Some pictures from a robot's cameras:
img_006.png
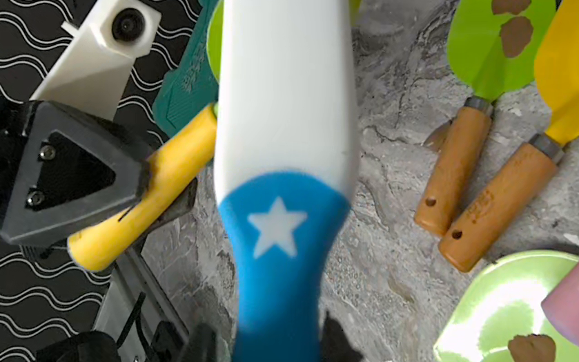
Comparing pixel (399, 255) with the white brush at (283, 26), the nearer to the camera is the white brush at (283, 26).
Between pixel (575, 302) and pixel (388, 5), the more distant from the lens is pixel (388, 5).
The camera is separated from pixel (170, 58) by 69.5 centimetres.
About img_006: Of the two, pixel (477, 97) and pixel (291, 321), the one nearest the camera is pixel (291, 321).
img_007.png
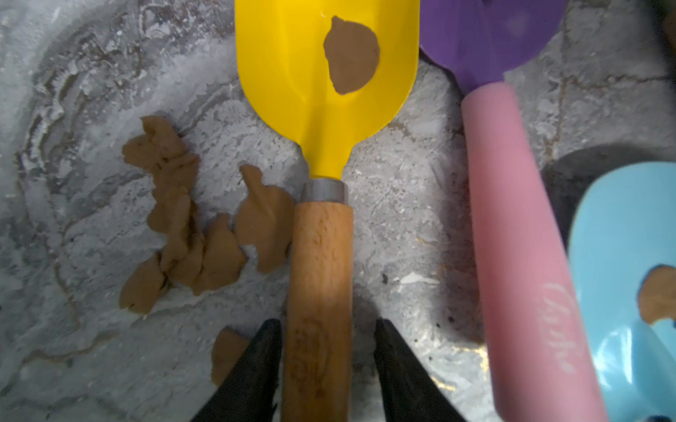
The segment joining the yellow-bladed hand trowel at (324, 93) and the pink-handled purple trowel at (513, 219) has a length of 8.1 centimetres.
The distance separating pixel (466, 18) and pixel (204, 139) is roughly 12.1 centimetres.
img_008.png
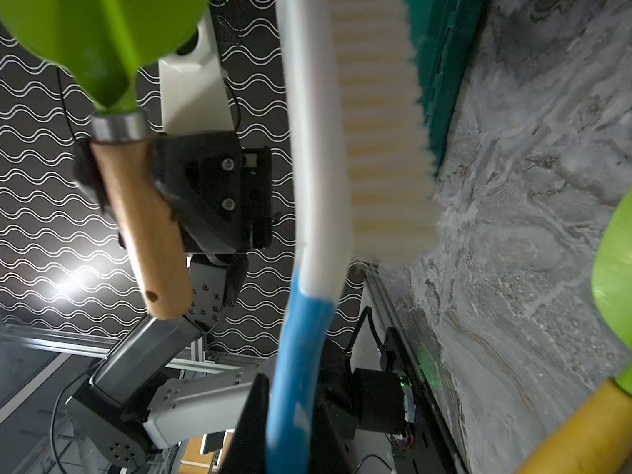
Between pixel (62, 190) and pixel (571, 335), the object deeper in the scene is pixel (62, 190).
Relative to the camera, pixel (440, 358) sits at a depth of 31.4 centimetres.
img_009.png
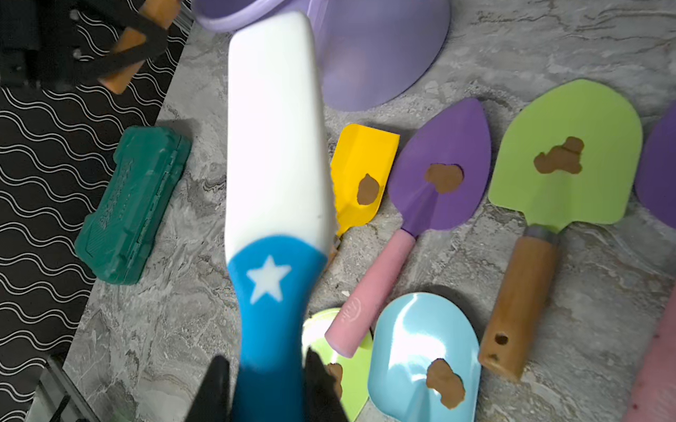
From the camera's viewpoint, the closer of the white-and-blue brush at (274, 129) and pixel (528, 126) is the white-and-blue brush at (274, 129).
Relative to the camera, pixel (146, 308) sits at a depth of 47.9 centimetres.
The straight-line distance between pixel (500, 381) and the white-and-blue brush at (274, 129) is 22.7 centimetres.
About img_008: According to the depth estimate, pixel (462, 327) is 27.9 centimetres from the camera.
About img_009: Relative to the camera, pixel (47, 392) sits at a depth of 55.0 centimetres.
